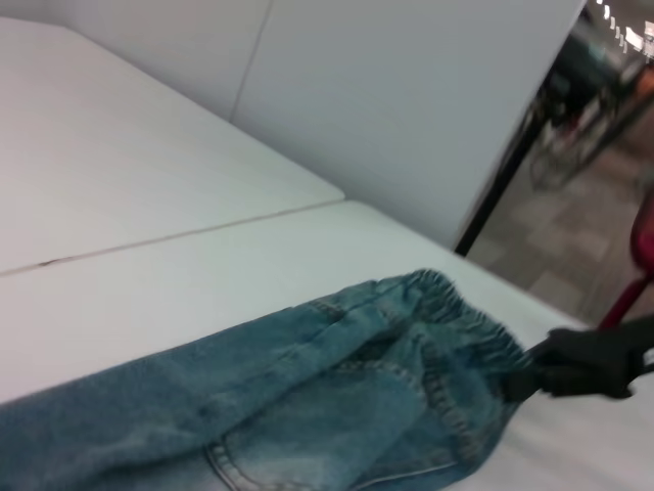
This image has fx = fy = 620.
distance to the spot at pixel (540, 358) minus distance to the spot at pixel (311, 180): -376 mm
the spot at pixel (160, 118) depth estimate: 809 mm
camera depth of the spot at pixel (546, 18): 721 mm
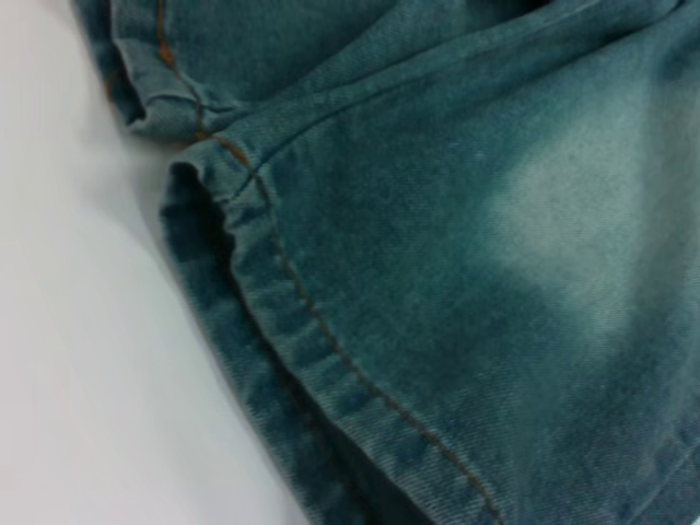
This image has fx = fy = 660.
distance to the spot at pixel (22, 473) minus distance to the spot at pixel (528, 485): -49 mm
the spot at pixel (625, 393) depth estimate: 229 mm
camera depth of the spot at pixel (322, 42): 230 mm
